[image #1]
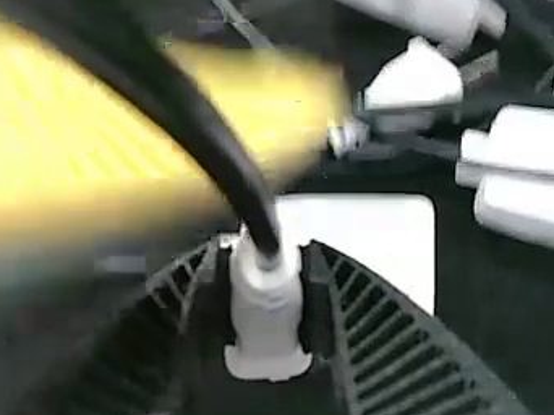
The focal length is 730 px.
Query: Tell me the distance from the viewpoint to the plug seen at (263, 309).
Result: Estimated at 121 millimetres.
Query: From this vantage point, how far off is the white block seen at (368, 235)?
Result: Close to 192 millimetres.
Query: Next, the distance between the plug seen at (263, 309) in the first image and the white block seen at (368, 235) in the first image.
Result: About 77 millimetres apart.
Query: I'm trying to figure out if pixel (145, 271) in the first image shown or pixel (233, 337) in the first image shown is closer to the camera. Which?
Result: Pixel (233, 337) in the first image shown is closer.
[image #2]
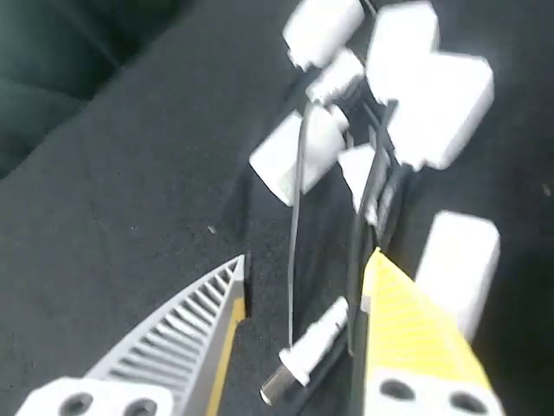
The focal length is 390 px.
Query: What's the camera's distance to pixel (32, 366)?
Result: Close to 255 millimetres.
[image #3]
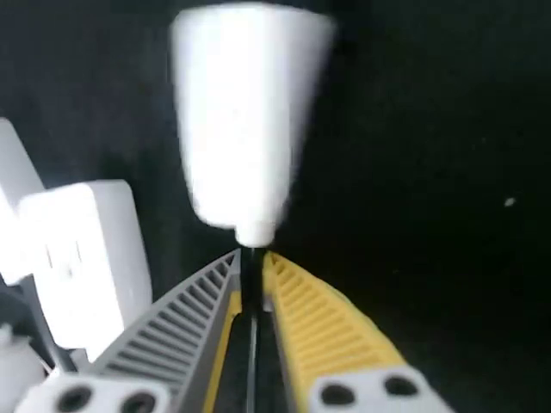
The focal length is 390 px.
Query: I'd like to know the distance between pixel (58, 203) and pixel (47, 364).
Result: Close to 72 millimetres.
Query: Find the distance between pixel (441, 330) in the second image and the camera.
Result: 94 millimetres.
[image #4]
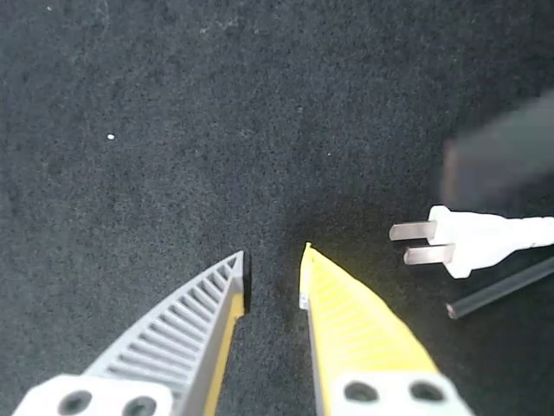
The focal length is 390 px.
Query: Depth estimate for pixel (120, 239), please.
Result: About 148 millimetres from the camera.
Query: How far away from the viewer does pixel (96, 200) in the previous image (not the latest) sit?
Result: Estimated at 102 millimetres.
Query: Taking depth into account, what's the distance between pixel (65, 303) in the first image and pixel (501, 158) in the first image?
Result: Approximately 122 millimetres.
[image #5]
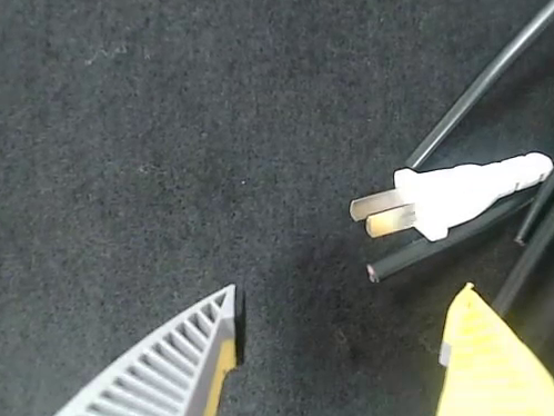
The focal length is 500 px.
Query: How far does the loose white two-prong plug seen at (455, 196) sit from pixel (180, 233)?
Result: Straight line: 78 millimetres.
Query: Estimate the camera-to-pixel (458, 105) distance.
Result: About 145 millimetres.
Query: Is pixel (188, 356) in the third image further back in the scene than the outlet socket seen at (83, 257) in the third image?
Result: no
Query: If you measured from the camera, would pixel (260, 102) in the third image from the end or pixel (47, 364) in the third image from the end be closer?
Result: It looks like pixel (260, 102) in the third image from the end is nearer.
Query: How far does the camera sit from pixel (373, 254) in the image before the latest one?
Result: About 140 millimetres from the camera.
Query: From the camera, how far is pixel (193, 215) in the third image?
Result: It's roughly 117 millimetres from the lens.
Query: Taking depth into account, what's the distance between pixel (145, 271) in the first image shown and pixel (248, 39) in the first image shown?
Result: I'd say 78 millimetres.
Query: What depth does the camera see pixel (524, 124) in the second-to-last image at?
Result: I'd estimate 132 millimetres.
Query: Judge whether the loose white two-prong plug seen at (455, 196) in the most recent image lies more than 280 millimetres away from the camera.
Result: no
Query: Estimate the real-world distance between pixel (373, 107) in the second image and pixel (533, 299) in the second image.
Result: I get 124 millimetres.
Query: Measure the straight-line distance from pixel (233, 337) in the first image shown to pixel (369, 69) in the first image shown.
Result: Around 118 millimetres.
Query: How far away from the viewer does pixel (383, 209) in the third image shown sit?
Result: Depth: 100 millimetres.
